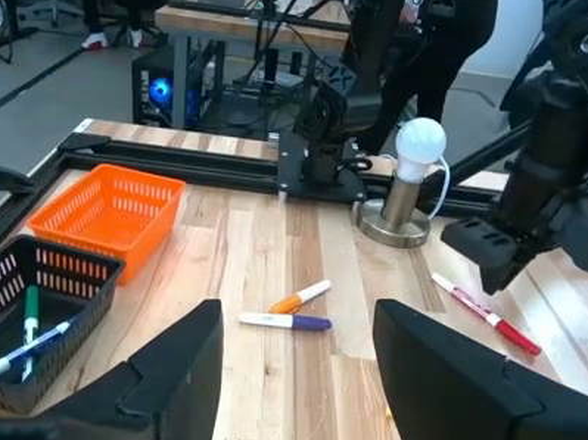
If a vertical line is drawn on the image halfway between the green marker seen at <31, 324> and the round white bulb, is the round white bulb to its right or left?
Right
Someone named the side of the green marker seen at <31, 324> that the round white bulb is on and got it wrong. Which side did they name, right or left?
Left
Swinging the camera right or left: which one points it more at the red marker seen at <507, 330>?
Right
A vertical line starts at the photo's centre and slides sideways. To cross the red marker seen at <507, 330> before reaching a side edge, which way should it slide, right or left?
Right
